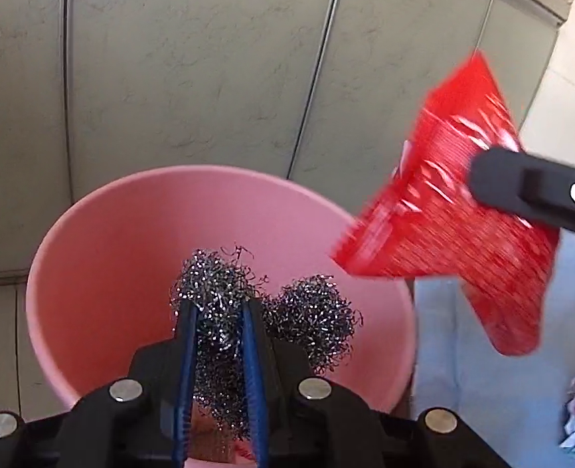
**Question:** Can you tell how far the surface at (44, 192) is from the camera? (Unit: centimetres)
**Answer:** 56.2cm.

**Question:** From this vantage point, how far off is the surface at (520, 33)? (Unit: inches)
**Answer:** 31.0in.

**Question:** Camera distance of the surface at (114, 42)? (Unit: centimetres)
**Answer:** 46.5cm.

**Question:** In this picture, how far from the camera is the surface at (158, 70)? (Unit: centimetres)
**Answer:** 52.1cm.

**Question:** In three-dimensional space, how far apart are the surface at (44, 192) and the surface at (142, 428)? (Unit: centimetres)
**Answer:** 61.6cm.

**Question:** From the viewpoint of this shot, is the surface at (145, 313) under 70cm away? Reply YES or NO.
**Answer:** YES.

